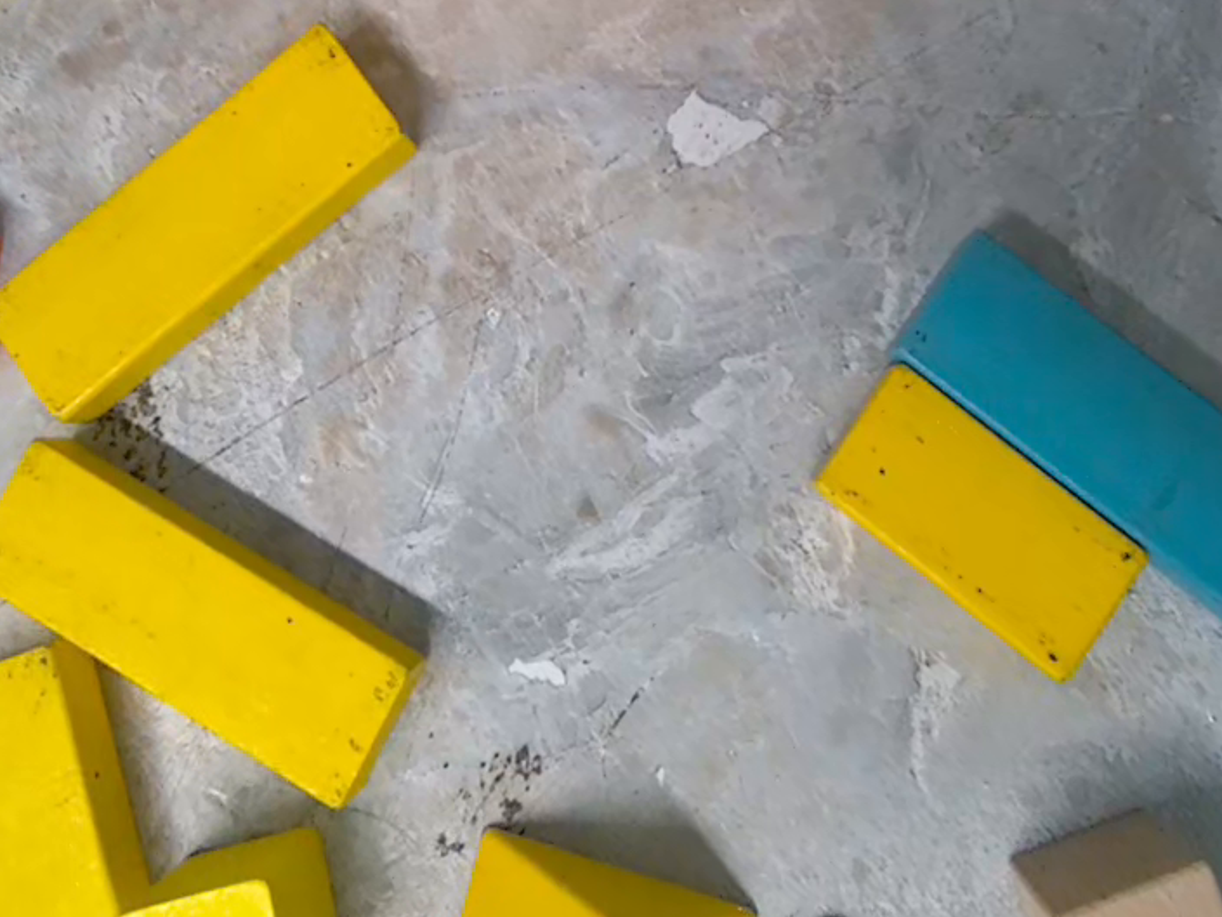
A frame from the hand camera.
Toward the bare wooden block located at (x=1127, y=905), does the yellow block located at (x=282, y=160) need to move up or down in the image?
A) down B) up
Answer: A
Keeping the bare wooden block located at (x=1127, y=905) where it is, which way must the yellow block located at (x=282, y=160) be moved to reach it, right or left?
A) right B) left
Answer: A
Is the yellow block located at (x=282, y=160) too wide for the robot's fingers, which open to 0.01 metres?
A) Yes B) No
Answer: A
